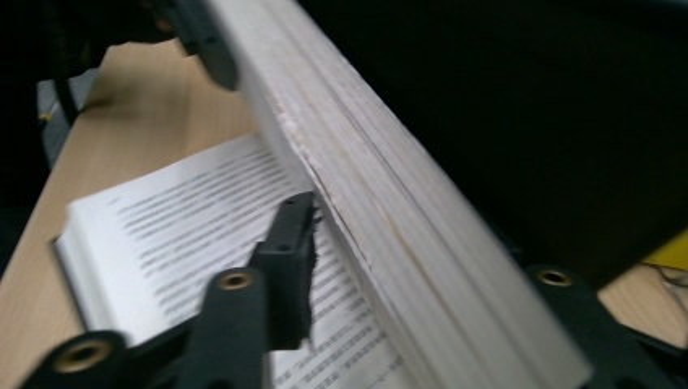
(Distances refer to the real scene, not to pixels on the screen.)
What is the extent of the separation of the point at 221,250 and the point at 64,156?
0.522 ft

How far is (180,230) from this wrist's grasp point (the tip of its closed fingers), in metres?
0.15

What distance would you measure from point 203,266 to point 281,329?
0.469ft

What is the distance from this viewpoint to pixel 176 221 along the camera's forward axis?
219mm

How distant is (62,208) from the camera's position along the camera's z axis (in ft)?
0.74

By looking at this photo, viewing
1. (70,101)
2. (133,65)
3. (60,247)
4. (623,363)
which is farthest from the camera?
(133,65)

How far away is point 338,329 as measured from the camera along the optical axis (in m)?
0.18

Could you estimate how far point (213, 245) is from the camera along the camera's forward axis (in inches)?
8.26

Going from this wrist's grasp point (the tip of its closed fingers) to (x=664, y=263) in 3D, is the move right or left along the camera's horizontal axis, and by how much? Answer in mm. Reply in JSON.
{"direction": "right", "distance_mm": 187}

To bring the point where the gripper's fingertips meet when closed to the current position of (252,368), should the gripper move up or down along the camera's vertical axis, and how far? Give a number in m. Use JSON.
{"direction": "down", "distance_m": 0.018}

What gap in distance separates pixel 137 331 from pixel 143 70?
0.931 ft

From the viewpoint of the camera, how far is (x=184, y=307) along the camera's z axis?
0.600 ft

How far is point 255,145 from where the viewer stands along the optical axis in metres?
0.27

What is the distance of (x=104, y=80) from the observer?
1.108 feet

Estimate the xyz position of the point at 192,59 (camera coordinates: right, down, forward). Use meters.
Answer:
(-0.162, -0.145, 0.376)

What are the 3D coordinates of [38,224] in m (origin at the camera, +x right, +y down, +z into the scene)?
(-0.190, 0.019, 0.218)

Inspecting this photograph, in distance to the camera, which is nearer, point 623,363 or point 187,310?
point 623,363

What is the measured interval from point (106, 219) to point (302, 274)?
19.6cm

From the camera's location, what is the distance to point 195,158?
10.21 inches

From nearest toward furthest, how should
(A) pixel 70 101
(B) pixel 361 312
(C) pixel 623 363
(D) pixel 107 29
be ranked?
(C) pixel 623 363 < (B) pixel 361 312 < (D) pixel 107 29 < (A) pixel 70 101

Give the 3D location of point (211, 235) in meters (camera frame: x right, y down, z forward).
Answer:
(-0.080, 0.025, 0.214)

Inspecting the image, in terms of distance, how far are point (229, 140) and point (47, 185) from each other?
0.13 m

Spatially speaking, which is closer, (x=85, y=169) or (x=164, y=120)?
(x=85, y=169)

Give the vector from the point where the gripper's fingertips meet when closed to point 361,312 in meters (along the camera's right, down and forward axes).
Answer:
(0.000, 0.054, 0.069)

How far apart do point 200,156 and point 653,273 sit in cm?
31.2

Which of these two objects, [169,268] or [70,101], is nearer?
[169,268]

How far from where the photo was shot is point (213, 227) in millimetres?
218
